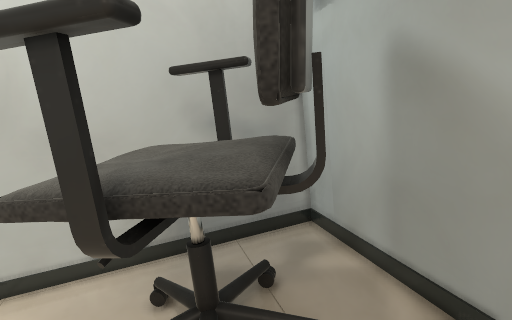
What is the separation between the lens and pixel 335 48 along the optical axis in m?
1.00

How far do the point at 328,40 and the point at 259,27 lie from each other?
77.3 cm

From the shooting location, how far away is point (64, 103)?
1.071ft

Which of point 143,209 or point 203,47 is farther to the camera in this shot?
point 203,47

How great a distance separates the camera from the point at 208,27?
1114 millimetres

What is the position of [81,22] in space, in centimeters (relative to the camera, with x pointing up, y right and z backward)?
(12.9, -16.4, -29.1)

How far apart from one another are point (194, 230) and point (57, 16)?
45.9 cm

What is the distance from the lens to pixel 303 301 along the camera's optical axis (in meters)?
0.85

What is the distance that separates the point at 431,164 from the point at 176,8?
937mm

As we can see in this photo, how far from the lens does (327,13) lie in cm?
101.3

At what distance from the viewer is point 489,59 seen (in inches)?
22.29

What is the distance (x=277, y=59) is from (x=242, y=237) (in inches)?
40.30

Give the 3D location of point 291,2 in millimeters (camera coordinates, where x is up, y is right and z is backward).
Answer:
(177, 40, -348)

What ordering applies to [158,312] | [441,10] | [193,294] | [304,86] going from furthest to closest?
[158,312], [193,294], [441,10], [304,86]

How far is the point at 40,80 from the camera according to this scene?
32.6 cm

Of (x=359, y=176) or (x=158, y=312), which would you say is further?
(x=359, y=176)

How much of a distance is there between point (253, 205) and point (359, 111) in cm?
68.6

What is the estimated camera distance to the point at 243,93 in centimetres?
119.2

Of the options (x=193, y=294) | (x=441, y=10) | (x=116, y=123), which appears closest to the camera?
(x=441, y=10)

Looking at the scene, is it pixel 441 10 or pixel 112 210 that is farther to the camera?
pixel 441 10

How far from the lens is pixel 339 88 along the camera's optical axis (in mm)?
1020

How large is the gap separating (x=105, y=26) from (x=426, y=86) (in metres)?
0.67

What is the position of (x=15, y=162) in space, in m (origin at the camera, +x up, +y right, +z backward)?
(-0.008, -0.768, -0.987)
